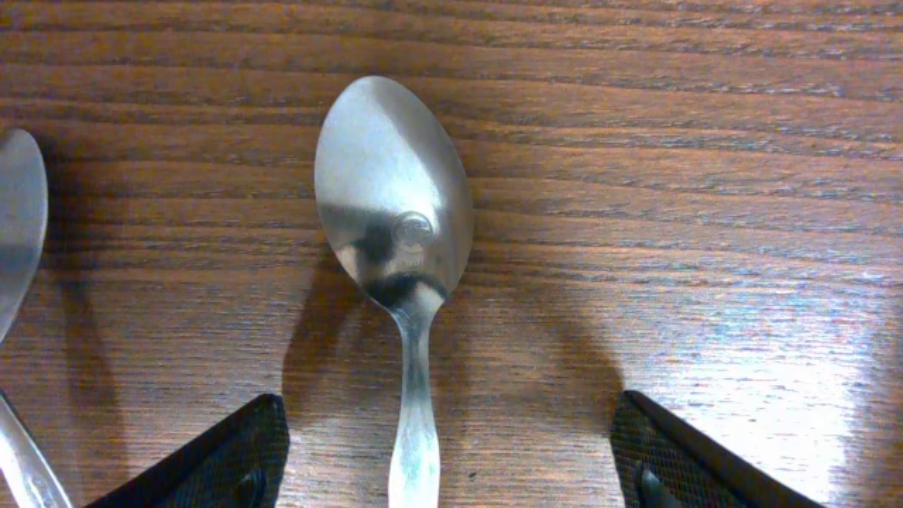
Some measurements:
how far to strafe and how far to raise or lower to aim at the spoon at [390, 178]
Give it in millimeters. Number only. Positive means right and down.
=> -10, -49
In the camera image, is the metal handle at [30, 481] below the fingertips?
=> yes
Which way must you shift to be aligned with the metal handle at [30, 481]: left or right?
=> left
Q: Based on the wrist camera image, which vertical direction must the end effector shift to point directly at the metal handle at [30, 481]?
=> down
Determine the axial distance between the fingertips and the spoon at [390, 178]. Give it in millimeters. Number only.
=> 7
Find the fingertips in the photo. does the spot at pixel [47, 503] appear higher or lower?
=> lower
